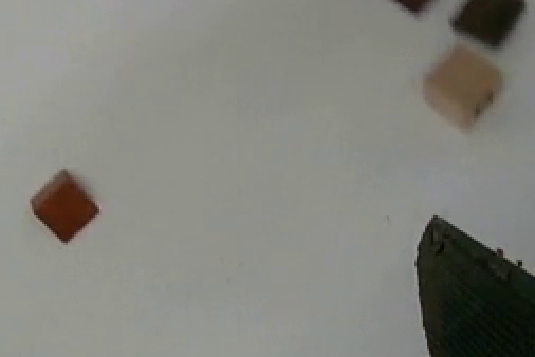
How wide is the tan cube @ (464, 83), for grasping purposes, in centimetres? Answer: 3.4 centimetres
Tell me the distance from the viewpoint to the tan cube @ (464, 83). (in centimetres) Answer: 44.9 centimetres
